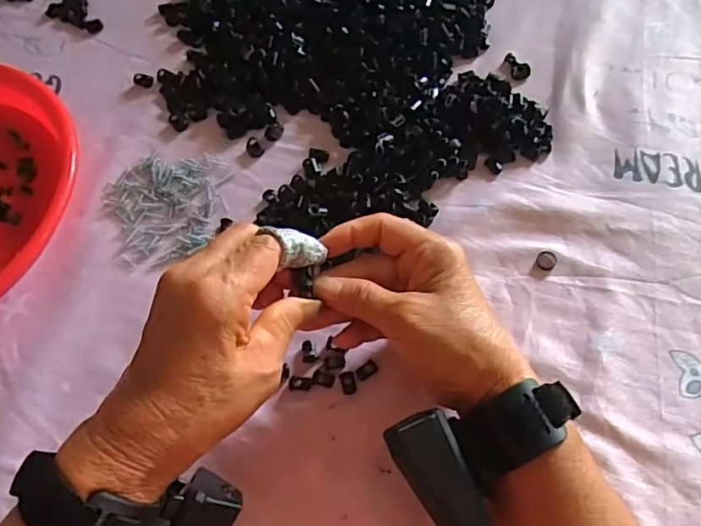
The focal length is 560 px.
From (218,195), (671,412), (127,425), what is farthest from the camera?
(218,195)

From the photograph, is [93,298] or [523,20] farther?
[523,20]

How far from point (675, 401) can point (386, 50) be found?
335 millimetres

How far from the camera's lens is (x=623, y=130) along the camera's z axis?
42.5cm

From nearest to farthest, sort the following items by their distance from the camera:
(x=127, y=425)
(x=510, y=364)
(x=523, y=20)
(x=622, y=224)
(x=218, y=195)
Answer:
(x=127, y=425)
(x=510, y=364)
(x=622, y=224)
(x=218, y=195)
(x=523, y=20)

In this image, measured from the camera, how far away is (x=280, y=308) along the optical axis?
12.15 inches

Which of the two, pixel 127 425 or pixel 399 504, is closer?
pixel 127 425

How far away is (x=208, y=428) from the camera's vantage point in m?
0.27

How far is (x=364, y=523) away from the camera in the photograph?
32.3cm

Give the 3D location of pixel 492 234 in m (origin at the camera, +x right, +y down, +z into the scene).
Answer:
(0.102, -0.021, 0.397)

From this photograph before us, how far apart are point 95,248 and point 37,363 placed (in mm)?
89

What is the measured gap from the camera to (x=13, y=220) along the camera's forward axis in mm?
440

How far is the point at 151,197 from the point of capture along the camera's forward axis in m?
0.44

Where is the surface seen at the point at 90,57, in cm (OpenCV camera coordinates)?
(-23.2, -18.4, 51.5)

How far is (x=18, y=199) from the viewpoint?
1.462 feet

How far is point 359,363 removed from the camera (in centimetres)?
36.7

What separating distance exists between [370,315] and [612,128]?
26.1 cm

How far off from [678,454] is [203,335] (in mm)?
282

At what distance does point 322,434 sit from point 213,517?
3.21 inches

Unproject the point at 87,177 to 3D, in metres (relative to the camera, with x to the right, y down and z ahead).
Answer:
(-0.205, -0.067, 0.451)

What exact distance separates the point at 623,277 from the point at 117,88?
17.12 inches

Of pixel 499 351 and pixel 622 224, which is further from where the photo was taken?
pixel 622 224

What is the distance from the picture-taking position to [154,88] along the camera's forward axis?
48.7 cm
